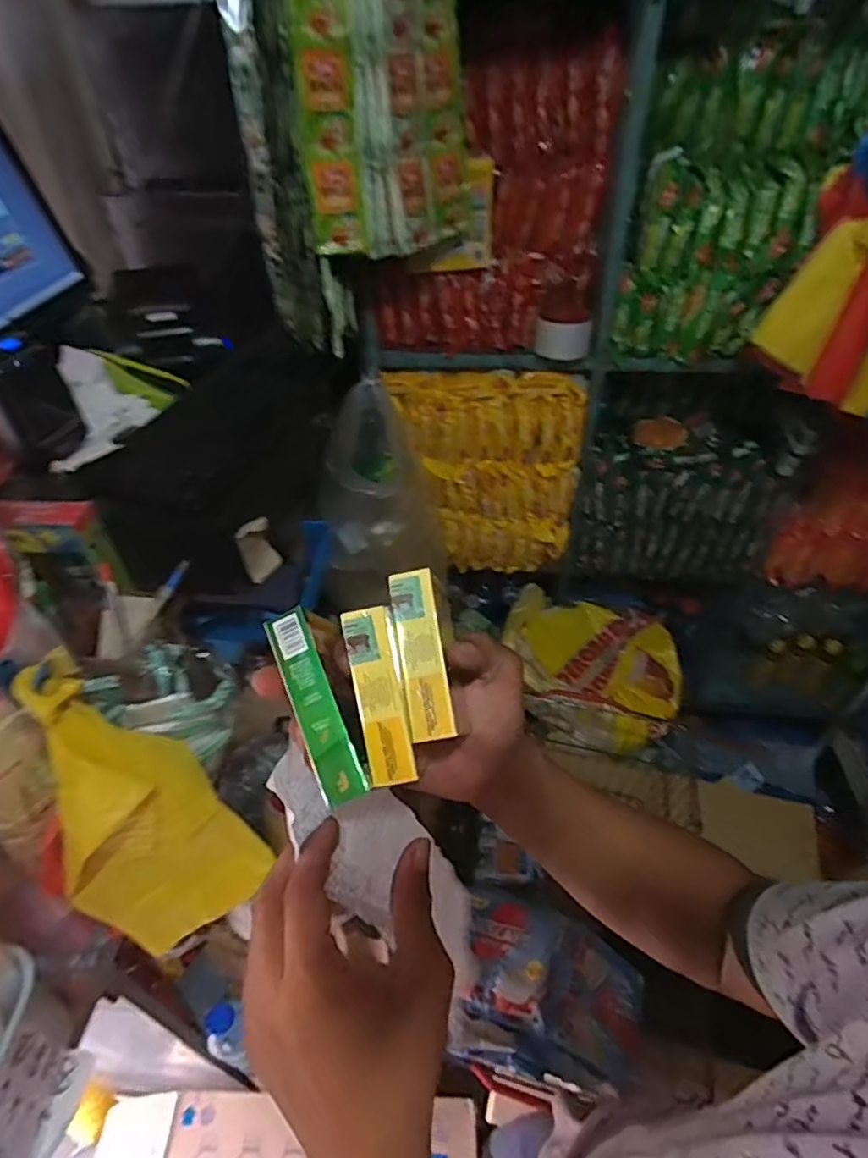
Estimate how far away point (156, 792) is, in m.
0.447
